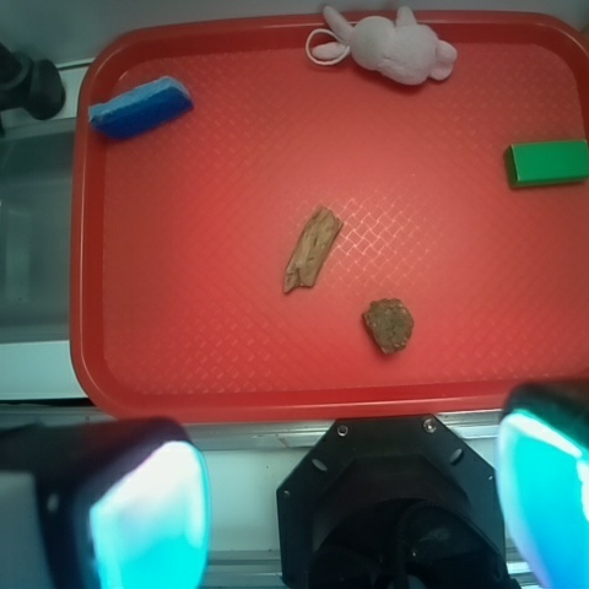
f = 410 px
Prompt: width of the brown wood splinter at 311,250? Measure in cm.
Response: 2.4 centimetres.

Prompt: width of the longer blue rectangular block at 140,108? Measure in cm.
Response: 3.0 centimetres.

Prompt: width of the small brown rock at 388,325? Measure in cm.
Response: 3.2 centimetres.

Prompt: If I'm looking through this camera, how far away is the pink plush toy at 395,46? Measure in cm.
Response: 28.3 centimetres.

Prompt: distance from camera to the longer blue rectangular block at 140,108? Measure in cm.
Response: 28.8 centimetres.

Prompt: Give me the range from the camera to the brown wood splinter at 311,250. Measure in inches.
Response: 11.5 inches.

